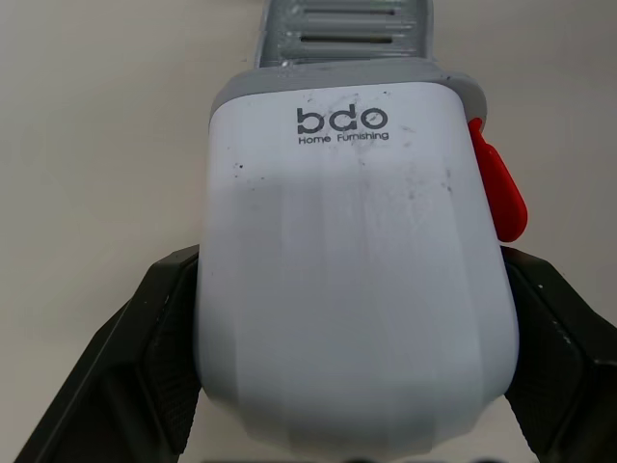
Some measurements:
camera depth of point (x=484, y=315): 0.065 m.
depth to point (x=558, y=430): 0.062 m.
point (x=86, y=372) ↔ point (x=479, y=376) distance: 0.063 m.
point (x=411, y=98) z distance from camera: 0.082 m.
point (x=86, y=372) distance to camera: 0.057 m.
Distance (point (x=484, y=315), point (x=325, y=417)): 0.032 m.
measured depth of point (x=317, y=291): 0.066 m.
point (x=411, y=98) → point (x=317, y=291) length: 0.047 m.
